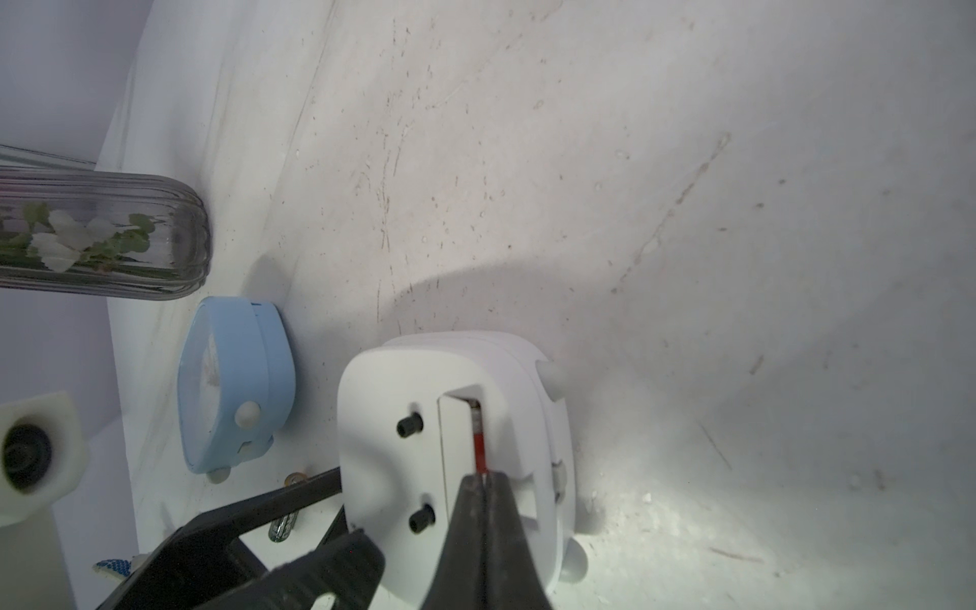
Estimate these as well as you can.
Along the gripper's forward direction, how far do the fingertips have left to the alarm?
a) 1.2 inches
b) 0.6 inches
a)
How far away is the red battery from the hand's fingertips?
0.5 inches.
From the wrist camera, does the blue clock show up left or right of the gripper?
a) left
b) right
a)
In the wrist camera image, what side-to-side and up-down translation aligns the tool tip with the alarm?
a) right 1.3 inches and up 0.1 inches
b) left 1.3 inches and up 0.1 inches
b)
